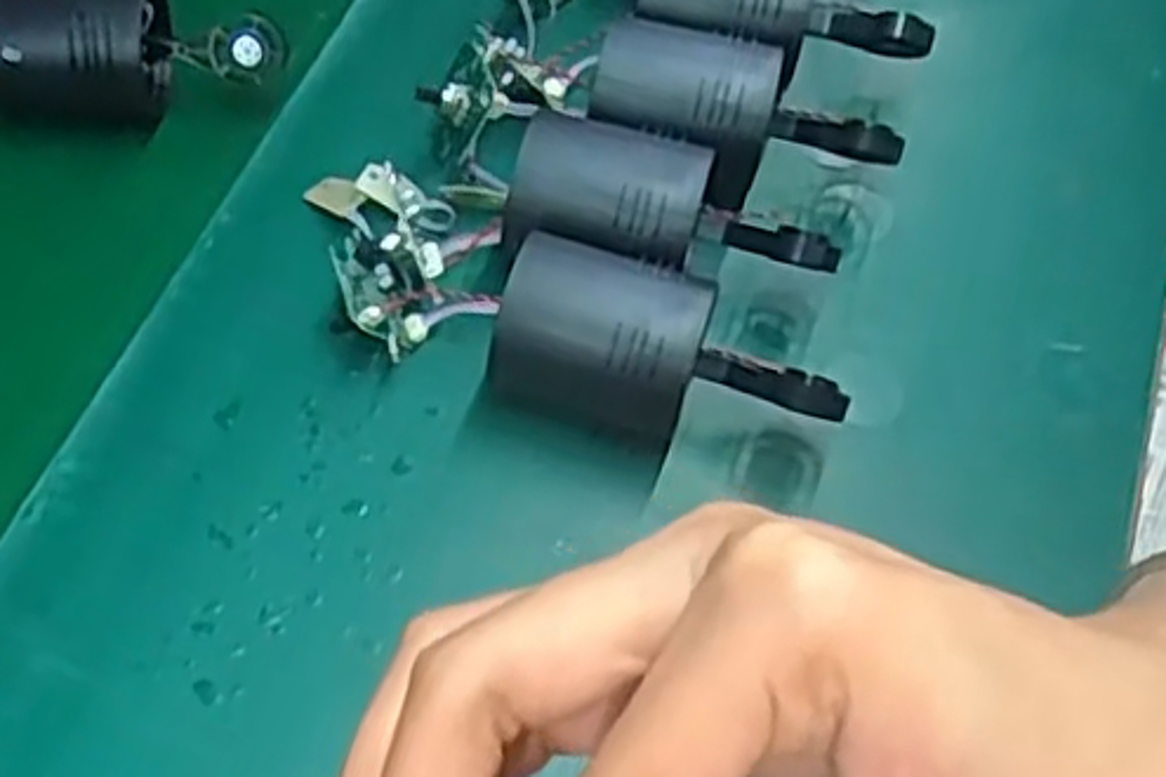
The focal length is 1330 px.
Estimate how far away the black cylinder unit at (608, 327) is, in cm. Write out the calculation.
Edges: (304, 199), (848, 397)
Actual size: about 19.9 cm
Size in the image = sqrt((848 - 304)^2 + (397 - 199)^2) = 579 px
Depth = focal length * actual size / size in the image = 1330 * 19.9 / 579 = 45.7 cm
